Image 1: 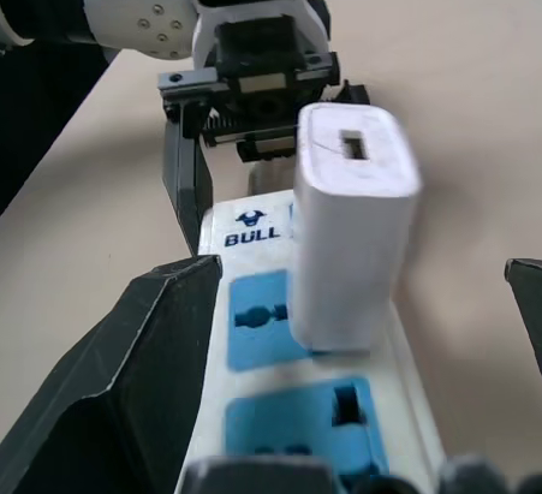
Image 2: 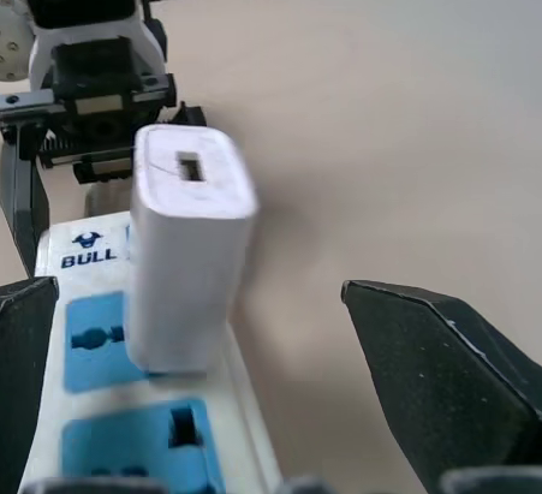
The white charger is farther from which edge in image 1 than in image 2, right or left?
Left.
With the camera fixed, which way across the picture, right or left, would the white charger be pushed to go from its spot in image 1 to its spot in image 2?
Left.
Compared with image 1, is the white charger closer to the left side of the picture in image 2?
Yes.
